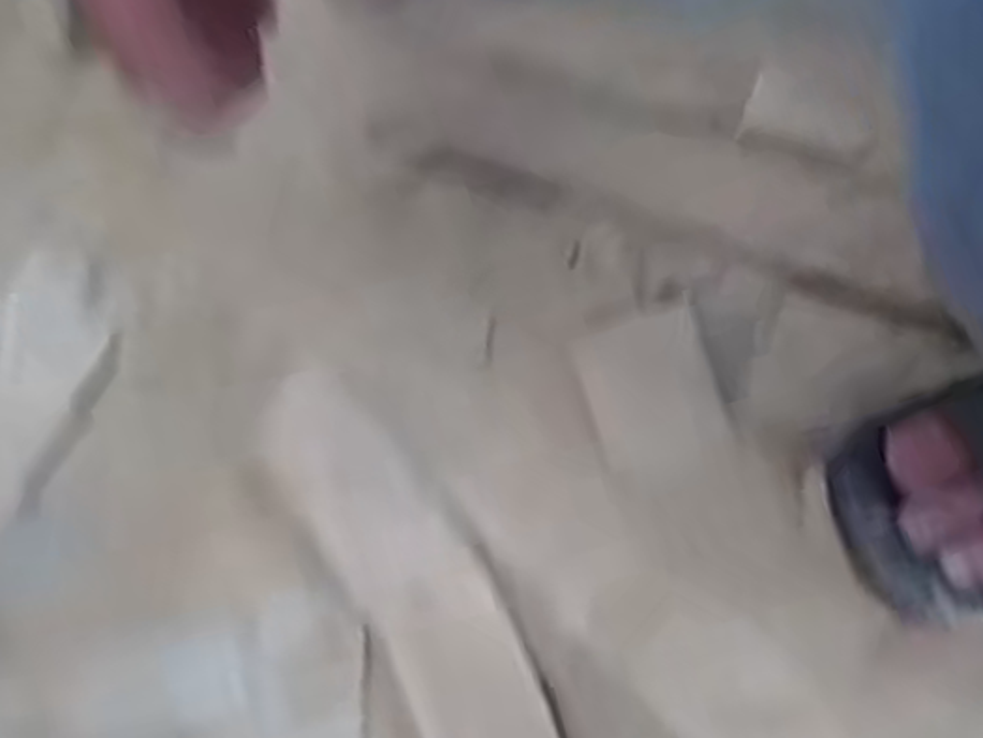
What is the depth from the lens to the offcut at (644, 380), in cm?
53.6
